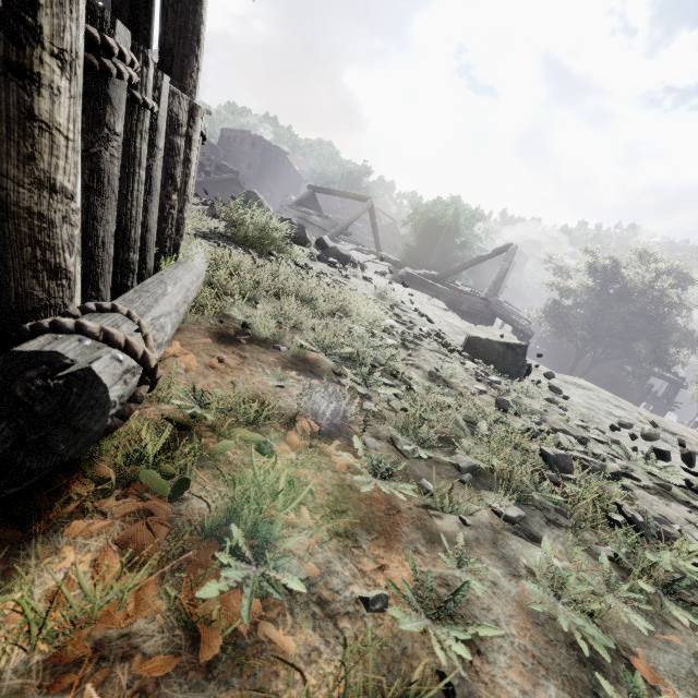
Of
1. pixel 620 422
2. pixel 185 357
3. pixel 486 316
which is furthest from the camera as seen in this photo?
pixel 486 316

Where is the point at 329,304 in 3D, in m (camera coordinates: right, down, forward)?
(-0.17, -0.40, 3.12)

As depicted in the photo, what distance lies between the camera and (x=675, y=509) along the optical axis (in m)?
1.84

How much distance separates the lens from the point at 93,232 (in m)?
1.19

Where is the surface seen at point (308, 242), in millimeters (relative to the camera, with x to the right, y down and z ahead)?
(-832, -2164, 7102)

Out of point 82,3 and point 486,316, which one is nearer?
point 82,3

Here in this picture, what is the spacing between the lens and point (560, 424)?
2.60m

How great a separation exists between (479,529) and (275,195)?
63.9m

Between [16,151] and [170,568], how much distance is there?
39.4 inches

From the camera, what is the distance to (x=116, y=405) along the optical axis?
2.36 ft

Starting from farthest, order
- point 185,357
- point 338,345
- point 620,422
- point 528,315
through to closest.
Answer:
point 528,315, point 620,422, point 338,345, point 185,357

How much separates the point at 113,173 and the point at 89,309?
1.95 feet

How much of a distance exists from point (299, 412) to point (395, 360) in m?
1.04

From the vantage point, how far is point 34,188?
854 mm

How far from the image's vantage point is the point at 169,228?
201 centimetres

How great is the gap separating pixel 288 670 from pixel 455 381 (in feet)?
6.29

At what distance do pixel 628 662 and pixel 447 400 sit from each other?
1.20 metres

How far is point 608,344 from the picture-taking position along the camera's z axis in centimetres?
2692

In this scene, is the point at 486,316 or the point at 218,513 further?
the point at 486,316

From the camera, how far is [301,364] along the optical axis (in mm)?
1932

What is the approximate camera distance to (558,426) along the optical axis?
2.53 metres

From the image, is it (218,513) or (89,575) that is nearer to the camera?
(89,575)

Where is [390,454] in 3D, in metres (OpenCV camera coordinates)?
(0.17, 0.43, 1.42)
